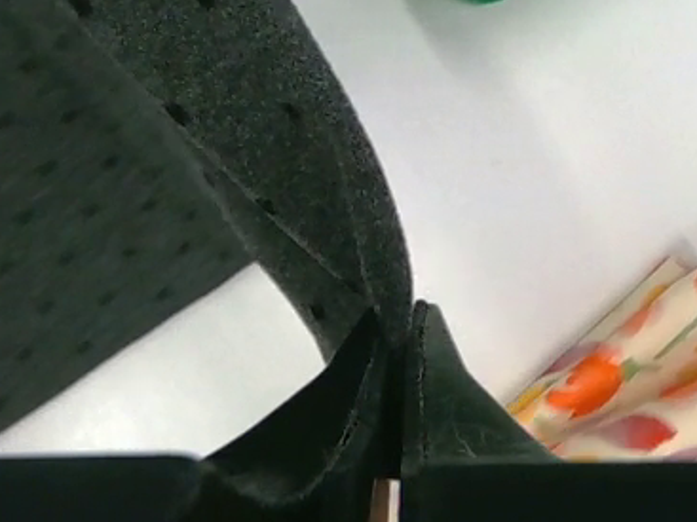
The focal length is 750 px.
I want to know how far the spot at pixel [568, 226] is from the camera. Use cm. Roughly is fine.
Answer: 34 centimeters.
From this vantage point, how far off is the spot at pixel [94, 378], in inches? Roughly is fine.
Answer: 13 inches.
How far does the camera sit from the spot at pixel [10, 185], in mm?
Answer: 271 millimeters.
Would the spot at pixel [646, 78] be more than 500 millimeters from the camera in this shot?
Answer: No.
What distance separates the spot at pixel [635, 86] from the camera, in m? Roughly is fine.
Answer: 0.33 meters.
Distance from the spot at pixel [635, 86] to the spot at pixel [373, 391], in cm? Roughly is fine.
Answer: 28 centimeters.
